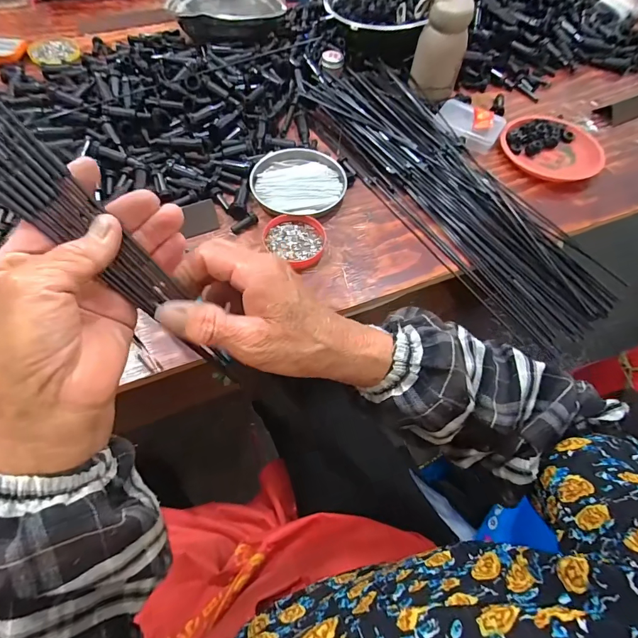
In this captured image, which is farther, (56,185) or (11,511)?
(56,185)

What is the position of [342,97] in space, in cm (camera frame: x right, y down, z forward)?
(3.9, -36.5, 63.0)

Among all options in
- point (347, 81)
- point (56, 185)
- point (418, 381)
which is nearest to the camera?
point (56, 185)

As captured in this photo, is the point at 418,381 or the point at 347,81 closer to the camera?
the point at 418,381

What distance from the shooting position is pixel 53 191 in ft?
0.699

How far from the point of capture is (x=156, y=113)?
57.0cm

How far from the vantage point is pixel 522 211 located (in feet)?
1.756

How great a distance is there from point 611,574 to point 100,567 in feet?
0.846

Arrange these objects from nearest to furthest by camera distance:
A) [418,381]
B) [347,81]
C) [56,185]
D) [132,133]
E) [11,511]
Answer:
[11,511]
[56,185]
[418,381]
[132,133]
[347,81]

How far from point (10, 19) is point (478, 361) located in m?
1.114

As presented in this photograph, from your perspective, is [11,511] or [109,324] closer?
[11,511]

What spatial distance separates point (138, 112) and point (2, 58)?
0.317 metres

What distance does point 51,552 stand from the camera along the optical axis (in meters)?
0.179

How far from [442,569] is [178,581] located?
35.0 cm

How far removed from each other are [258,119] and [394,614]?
2.113 feet

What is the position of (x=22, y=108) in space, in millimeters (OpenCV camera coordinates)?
(-441, -313, 568)

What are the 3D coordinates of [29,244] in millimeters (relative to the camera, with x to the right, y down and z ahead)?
(-157, -40, 208)

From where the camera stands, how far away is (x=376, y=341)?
0.259 metres

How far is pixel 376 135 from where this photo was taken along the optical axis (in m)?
0.594

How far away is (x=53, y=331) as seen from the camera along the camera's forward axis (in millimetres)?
179

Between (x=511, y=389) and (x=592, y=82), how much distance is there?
31.49 inches

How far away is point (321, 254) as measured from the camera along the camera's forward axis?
1.631 feet

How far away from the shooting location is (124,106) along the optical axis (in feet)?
1.994
